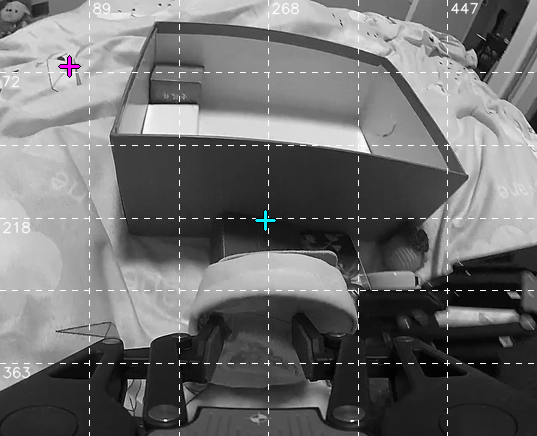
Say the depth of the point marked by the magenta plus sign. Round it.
34 centimeters
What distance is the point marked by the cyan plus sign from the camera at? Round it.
26 centimeters
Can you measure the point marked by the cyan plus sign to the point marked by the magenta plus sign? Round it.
36 centimeters
